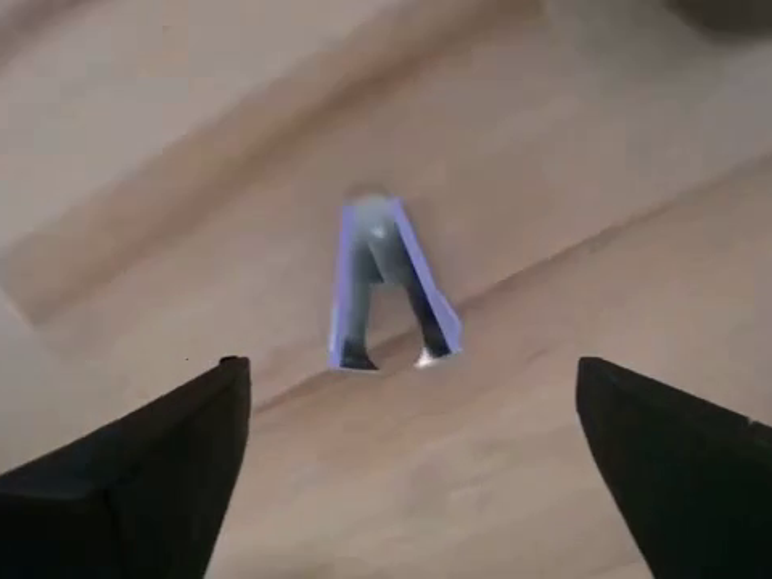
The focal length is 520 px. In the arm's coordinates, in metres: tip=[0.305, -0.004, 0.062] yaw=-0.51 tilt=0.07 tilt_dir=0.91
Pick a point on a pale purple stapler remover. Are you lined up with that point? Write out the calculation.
Pale purple stapler remover: at (380, 258)
Where the gripper would land: (402, 301)
Offset right in the picture ≈ -0.007 m
Offset up in the picture ≈ 0.014 m
Picture right, in the arm's axes = (cos(yaw), sin(yaw)) = (cos(-0.51), sin(-0.51)) = (0.873, -0.488)
Picture up, in the arm's axes = (-sin(yaw), cos(yaw)) = (0.488, 0.873)
Move = offset right * picture right + offset up * picture up = -0.007 * (0.873, -0.488) + 0.014 * (0.488, 0.873) = (0.001, 0.016) m
Target = tip + move = (0.305, -0.004) + (0.001, 0.016) = (0.306, 0.012) m
Distance to move = sqrt(0.001^2 + 0.016^2) = 0.016 m
Lined up (within 0.02 m)? 0.016 < 0.02, so yes
